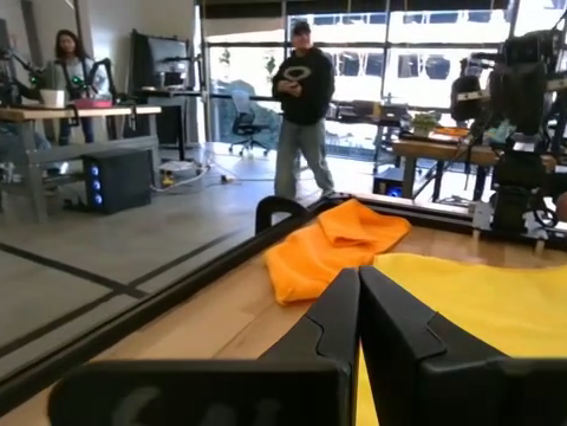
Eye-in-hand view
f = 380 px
In three-dimensional space, how far apart are the spot at pixel (x=438, y=220) and the spot at pixel (x=154, y=167)? ~3.40 m
Which sits in front relative to the camera, the spot at pixel (x=453, y=56) or the spot at pixel (x=99, y=277)? the spot at pixel (x=99, y=277)
Depth to the spot at pixel (x=154, y=167), please. ~3.74 m
From this vantage point, how far off is the spot at pixel (x=401, y=55)? ~3.63 m
Depth-wise, the spot at pixel (x=207, y=329) or the spot at pixel (x=438, y=220): which comes first? the spot at pixel (x=207, y=329)
I need to know: is the spot at pixel (x=402, y=113) over 6 m from the camera? no
Please estimate how far the spot at pixel (x=453, y=56) lies from the spot at pixel (x=402, y=113). ~0.87 m
